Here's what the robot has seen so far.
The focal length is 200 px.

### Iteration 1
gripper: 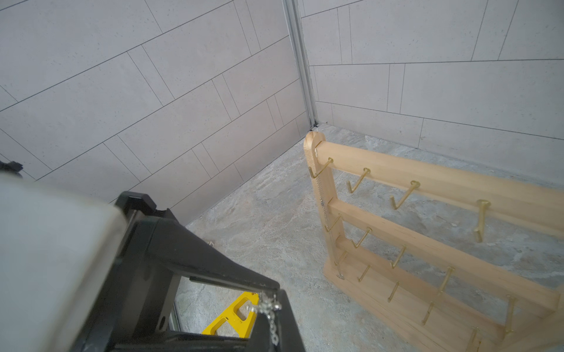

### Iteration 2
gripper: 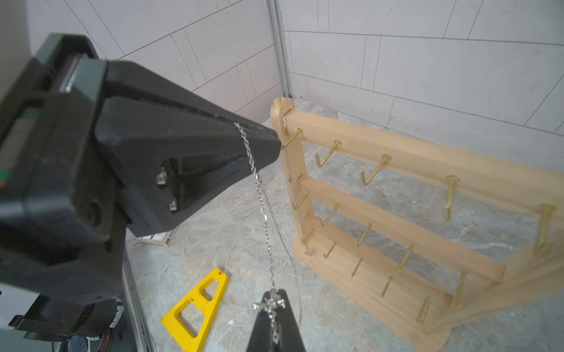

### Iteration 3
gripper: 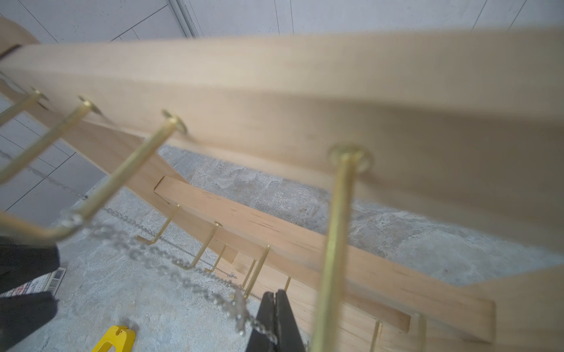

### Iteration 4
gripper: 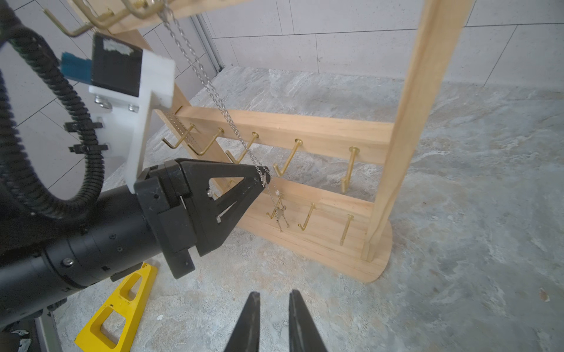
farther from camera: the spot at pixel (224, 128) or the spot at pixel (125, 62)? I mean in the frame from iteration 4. the spot at pixel (224, 128)
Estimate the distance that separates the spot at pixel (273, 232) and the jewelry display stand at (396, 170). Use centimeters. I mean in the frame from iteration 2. 32.4 cm
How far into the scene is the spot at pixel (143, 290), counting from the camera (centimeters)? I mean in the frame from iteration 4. 31.1 cm
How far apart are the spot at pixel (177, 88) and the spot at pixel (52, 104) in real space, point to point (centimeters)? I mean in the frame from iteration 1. 27.3 cm
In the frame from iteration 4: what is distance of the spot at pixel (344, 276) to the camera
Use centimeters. 25.2 cm
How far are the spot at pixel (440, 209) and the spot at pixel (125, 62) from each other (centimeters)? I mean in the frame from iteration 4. 35.0 cm
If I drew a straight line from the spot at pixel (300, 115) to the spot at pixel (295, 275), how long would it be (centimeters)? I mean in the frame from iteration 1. 61.0 cm
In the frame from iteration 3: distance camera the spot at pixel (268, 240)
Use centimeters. 11.6 cm
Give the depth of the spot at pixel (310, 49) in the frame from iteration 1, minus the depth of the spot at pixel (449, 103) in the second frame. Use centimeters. 24.6 cm
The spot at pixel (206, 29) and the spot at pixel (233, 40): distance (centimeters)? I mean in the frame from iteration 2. 8.4 cm
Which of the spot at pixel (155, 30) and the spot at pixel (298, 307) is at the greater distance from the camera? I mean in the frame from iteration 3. the spot at pixel (155, 30)
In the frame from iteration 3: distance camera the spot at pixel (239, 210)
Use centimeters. 13.0 cm
